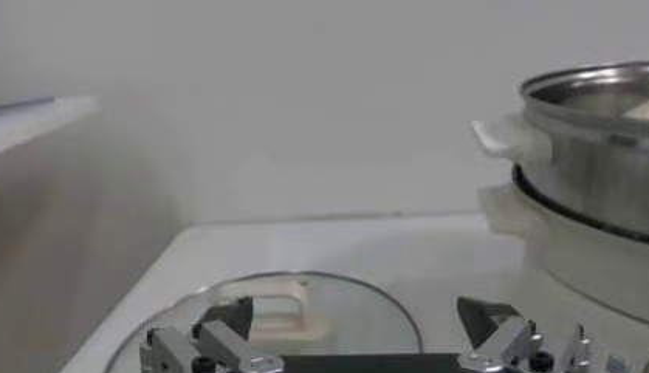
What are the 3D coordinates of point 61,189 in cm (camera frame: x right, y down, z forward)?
(-40.0, 0.5, 77.3)

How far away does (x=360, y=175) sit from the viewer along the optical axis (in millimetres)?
729

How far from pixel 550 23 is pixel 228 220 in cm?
51.9

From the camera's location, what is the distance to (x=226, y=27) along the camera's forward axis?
674 mm

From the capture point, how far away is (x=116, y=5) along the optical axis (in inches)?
26.64

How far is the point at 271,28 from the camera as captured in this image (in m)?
0.67

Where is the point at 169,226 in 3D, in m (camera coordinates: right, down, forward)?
(-0.237, 0.061, 0.780)

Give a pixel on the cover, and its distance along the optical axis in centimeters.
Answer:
[279, 310], 45.2 centimeters

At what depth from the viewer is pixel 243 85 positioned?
69.9 cm

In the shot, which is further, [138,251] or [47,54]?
[138,251]

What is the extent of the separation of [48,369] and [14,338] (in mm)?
79

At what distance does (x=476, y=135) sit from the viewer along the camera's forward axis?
38.9 centimetres

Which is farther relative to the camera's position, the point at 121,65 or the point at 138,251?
the point at 138,251

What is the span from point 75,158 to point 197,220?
20.1 cm

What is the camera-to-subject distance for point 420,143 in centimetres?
70.6

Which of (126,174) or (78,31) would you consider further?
(126,174)

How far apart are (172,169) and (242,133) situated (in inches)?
4.73

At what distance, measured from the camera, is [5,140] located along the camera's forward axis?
0.46m
